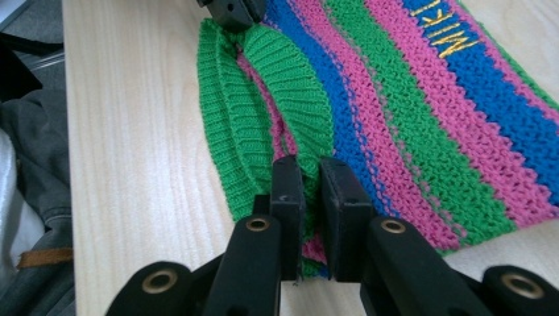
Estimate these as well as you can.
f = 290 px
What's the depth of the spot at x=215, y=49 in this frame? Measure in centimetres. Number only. 14.6
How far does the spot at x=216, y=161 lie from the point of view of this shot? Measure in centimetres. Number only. 11.8
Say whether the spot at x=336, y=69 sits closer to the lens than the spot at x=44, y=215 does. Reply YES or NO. YES
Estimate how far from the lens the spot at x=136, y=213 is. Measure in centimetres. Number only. 13.1
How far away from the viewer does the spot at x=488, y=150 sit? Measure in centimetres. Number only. 8.9
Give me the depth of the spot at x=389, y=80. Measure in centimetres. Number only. 10.6
